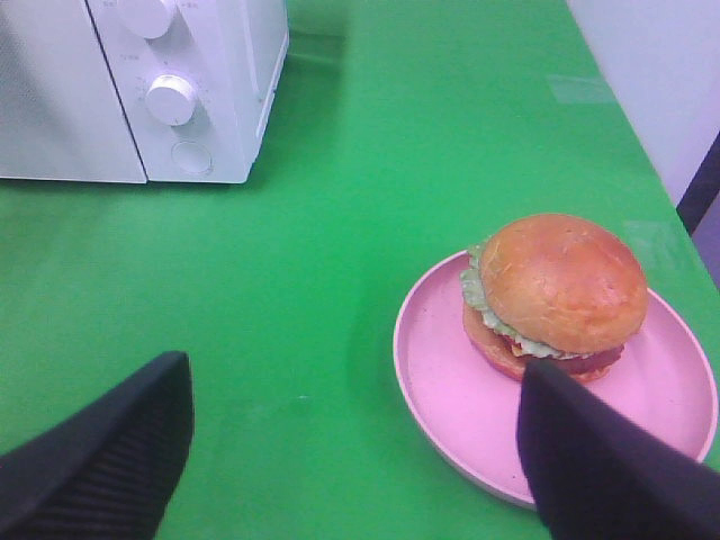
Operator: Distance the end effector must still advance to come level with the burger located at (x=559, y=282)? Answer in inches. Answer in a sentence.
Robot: Moving straight along its axis, the tool tip reaches the level of the burger located at (x=559, y=282) after 8.2 in.
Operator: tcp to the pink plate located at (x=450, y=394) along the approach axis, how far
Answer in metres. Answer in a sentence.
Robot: In the pointing direction, the distance still to close between the jaws and the pink plate located at (x=450, y=394) is 0.216 m.
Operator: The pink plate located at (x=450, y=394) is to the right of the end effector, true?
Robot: Yes.
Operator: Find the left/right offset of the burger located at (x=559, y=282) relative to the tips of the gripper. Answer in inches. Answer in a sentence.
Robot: Relative to the jaws, the side-to-side position of the burger located at (x=559, y=282) is 4.9 in to the right.
